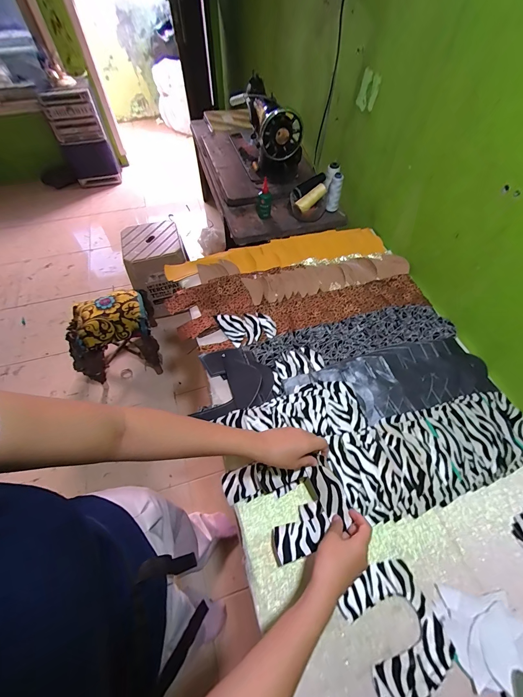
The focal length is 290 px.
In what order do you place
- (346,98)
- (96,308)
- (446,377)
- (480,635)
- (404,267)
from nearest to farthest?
(480,635), (446,377), (404,267), (346,98), (96,308)

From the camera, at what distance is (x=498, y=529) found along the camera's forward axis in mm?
491

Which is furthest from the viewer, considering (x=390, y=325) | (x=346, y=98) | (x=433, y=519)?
(x=346, y=98)

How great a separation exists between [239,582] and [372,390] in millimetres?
912

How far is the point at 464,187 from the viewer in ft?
2.039

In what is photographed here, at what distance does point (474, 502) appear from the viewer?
0.513m

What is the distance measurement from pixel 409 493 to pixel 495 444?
20.8 cm

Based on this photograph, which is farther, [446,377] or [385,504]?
[446,377]

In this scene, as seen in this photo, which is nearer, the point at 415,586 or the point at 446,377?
the point at 415,586

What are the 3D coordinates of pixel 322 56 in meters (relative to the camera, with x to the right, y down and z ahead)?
(0.222, -1.057, 1.049)

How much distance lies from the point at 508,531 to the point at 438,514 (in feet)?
0.362

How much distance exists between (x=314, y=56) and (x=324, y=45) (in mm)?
69

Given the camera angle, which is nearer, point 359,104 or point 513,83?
point 513,83

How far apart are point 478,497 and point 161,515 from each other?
0.579 m

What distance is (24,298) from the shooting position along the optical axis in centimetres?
179.9

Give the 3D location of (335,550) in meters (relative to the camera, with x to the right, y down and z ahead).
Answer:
(0.101, 0.274, 0.392)

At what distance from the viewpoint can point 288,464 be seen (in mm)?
441

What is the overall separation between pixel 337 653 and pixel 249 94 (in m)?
1.516

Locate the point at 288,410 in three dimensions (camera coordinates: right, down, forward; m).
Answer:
(0.055, 0.124, 0.578)

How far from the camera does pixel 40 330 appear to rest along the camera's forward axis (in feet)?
5.565

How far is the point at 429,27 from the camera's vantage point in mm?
614

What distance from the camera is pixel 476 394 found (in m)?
0.610

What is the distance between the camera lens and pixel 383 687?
0.389 meters
